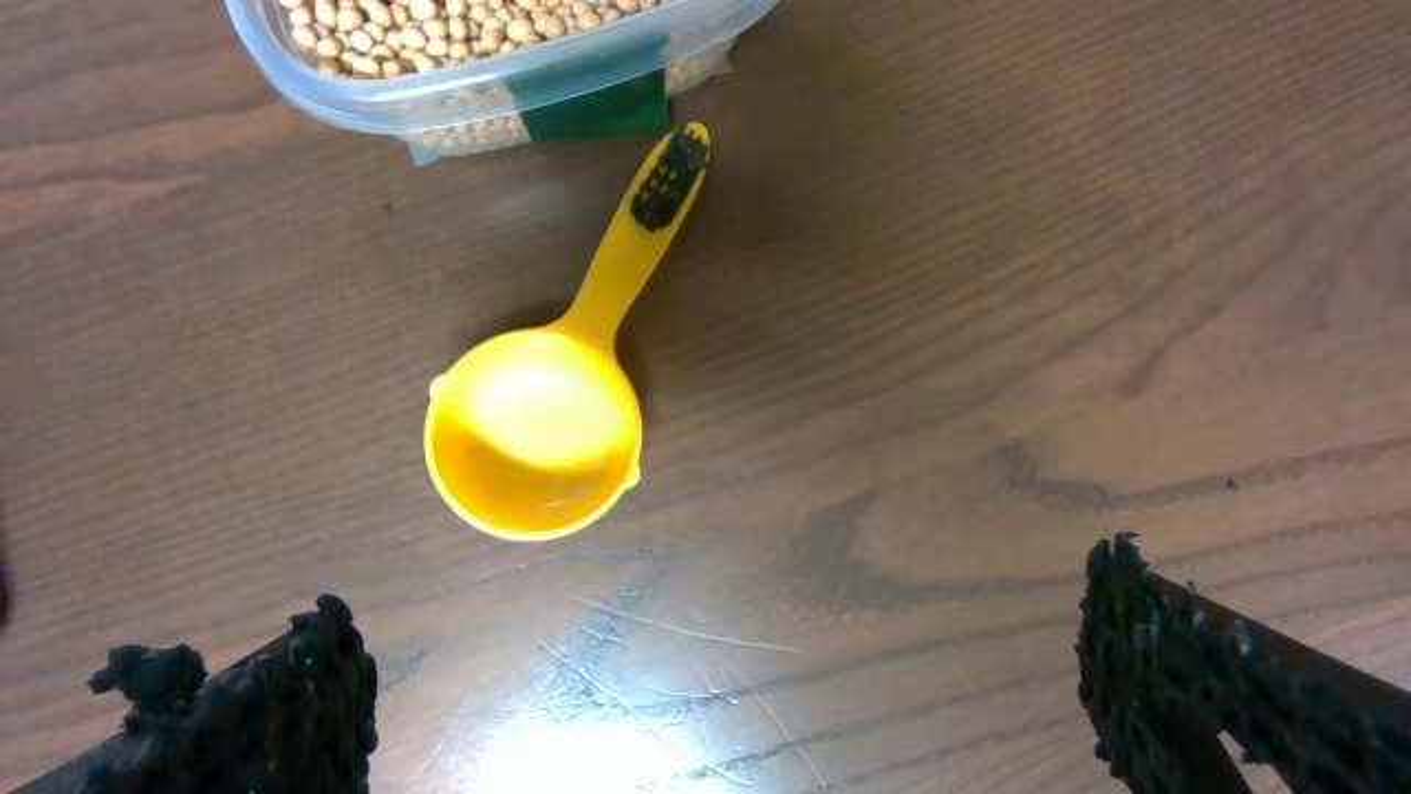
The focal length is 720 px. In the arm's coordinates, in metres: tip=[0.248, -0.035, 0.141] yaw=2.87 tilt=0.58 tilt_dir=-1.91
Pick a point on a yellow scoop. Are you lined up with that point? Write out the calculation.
Yellow scoop: at (532, 415)
Going straight down, the gripper lands at: (680, 560)
Error right in the picture ≈ -0.047 m
Error up in the picture ≈ 0.046 m
Picture right, in the arm's axes = (cos(yaw), sin(yaw)) = (cos(2.87), sin(2.87)) = (-0.963, 0.268)
Picture up, in the arm's axes = (-sin(yaw), cos(yaw)) = (-0.268, -0.963)
Move = error right * picture right + error up * picture up = -0.047 * (-0.963, 0.268) + 0.046 * (-0.268, -0.963) = (0.033, -0.057) m
New position = tip + move = (0.248, -0.035) + (0.033, -0.057) = (0.281, -0.092) m
Length of the move = sqrt(0.033^2 + (-0.057)^2) = 0.066 m
Lined up (within 0.02 m)? 0.066 >= 0.02, so no
